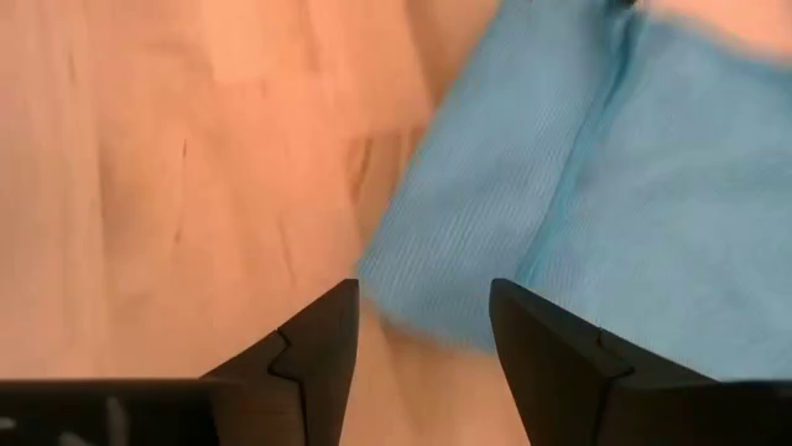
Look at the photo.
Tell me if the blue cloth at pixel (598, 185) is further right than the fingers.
yes
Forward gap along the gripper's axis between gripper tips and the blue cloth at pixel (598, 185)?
Moving straight along its axis, the tool tip reaches the level of the blue cloth at pixel (598, 185) after 3.5 inches.
